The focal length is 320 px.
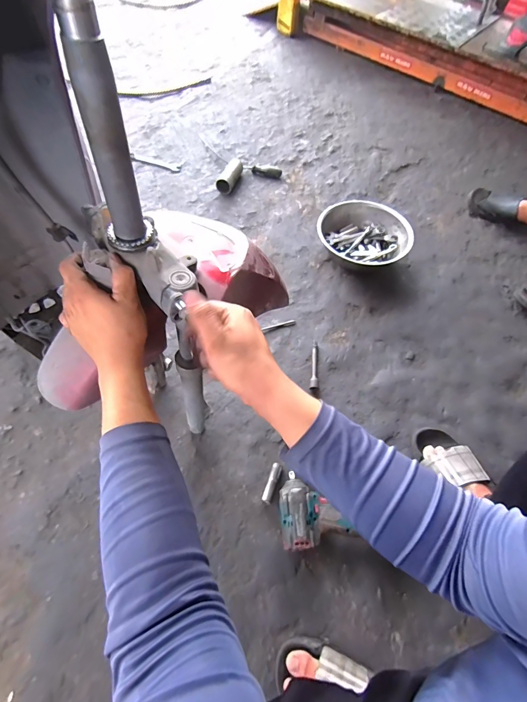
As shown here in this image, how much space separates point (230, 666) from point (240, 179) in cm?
122.0

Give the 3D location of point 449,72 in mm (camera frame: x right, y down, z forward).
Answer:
(808, -1213, 1410)

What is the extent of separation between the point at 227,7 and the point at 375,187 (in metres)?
1.58

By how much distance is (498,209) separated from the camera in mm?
1075

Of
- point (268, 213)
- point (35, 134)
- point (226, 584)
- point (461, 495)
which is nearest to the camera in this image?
point (461, 495)

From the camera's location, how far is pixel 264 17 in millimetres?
1731

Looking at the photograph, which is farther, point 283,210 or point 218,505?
point 283,210

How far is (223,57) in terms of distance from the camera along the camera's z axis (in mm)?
1515

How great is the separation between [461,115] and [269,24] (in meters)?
1.11

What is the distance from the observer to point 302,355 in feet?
2.72

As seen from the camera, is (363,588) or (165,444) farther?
(363,588)

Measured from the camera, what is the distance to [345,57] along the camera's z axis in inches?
62.49

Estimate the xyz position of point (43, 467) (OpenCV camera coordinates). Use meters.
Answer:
(-0.456, 0.241, 0.671)

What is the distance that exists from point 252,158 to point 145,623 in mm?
1316

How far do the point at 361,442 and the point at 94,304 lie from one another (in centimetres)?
30.2

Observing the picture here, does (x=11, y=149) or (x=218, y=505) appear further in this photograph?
(x=218, y=505)

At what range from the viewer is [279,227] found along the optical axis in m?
1.02

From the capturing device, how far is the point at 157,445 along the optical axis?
331 mm

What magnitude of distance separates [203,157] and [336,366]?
0.92 metres

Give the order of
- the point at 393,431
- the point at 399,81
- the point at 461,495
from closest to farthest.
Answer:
the point at 461,495, the point at 393,431, the point at 399,81

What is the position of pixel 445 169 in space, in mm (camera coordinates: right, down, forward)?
(678, -676, 1207)

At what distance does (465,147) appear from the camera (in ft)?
4.16

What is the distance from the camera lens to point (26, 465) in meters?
0.67
